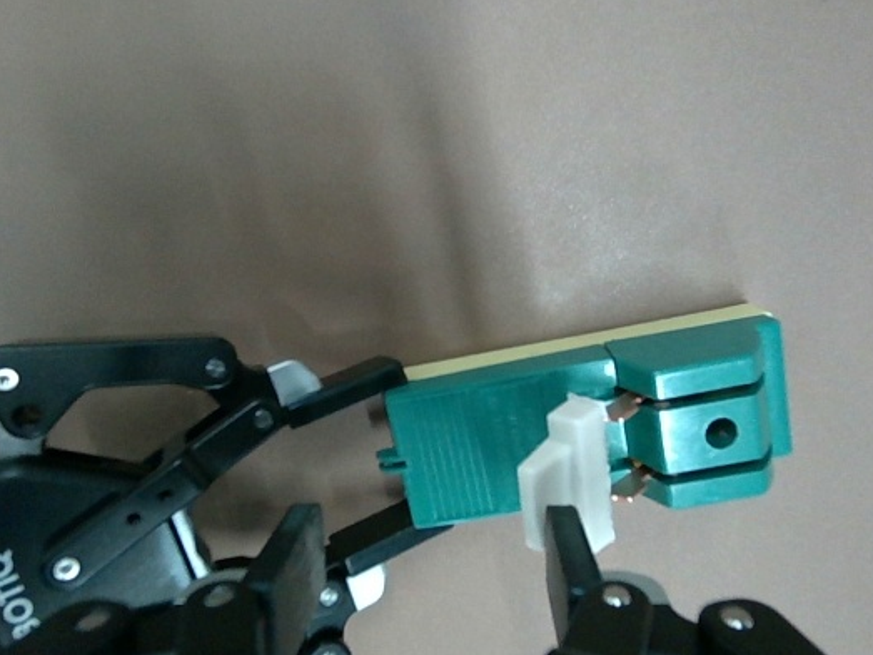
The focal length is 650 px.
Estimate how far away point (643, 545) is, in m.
0.230
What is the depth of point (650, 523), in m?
0.228
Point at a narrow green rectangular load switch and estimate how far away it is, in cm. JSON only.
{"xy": [700, 385], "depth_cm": 17.1}
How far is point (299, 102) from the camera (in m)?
0.202
